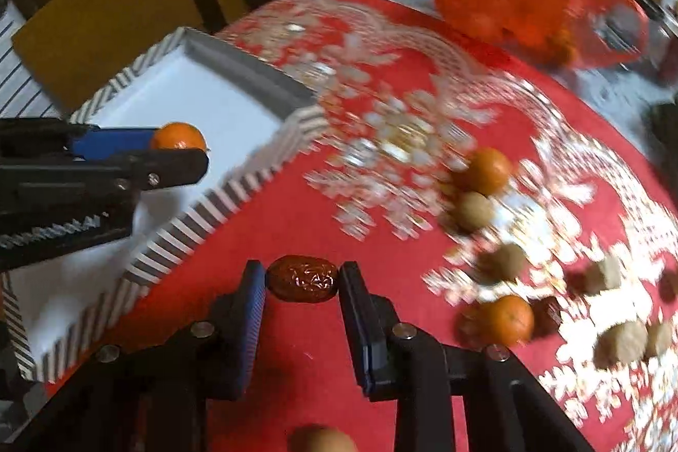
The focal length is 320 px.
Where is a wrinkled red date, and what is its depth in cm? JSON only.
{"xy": [302, 279], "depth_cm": 11.7}
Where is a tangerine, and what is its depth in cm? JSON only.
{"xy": [178, 135], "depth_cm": 15.4}
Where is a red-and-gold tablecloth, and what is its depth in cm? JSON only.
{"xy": [407, 101], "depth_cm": 24.1}
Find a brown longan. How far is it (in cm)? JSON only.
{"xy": [324, 449], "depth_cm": 11.7}
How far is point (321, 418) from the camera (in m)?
0.143
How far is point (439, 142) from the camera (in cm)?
21.5
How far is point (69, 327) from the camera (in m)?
0.159
